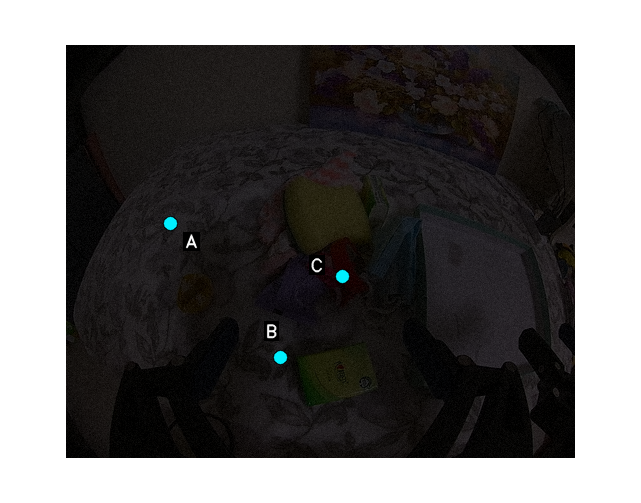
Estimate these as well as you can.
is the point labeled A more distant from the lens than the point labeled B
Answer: Yes.
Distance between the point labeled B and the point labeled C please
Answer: About 10.1 centimetres.
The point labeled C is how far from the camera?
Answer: About 17.6 centimetres.
